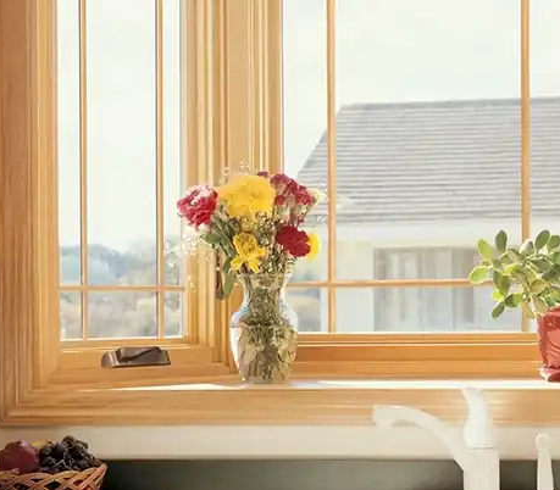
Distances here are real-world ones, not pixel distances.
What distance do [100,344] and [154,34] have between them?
2.05 ft

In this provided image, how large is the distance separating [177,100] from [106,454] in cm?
74

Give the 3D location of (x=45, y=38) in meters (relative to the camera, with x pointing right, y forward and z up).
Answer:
(-0.44, 2.80, 0.39)

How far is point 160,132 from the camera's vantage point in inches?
116

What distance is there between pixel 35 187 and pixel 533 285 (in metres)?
0.94

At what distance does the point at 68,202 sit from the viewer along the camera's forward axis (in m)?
2.87

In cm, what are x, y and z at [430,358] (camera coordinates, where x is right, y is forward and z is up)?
(30, 288, -22)

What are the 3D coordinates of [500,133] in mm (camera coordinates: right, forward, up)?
(442, 2918, 224)

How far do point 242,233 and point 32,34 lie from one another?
21.0 inches

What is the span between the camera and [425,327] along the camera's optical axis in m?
2.93

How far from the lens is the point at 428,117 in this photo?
9.67 ft

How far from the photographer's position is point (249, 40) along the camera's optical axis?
9.74 ft

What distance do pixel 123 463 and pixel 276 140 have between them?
2.41 feet

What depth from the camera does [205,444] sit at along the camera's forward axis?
2.66m

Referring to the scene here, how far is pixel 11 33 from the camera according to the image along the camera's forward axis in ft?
8.93

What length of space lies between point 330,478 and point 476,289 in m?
0.54

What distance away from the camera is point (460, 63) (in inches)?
116

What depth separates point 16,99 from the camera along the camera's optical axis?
8.91 feet
